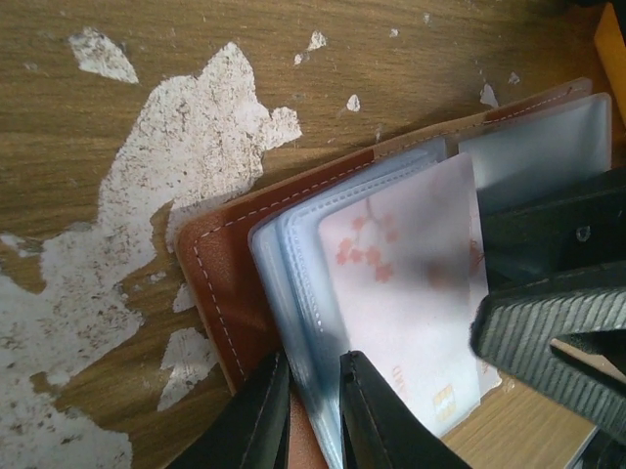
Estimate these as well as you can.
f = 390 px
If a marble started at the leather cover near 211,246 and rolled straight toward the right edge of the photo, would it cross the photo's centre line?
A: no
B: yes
B
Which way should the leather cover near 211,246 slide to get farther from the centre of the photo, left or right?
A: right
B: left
B
